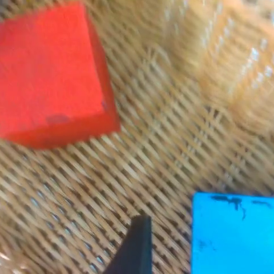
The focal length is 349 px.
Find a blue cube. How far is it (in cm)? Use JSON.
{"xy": [250, 234], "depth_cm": 13.3}
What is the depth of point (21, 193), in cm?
19.7
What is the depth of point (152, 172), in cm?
19.1
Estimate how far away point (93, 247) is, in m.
0.189
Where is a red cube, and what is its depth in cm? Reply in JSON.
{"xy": [45, 73], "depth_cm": 14.9}
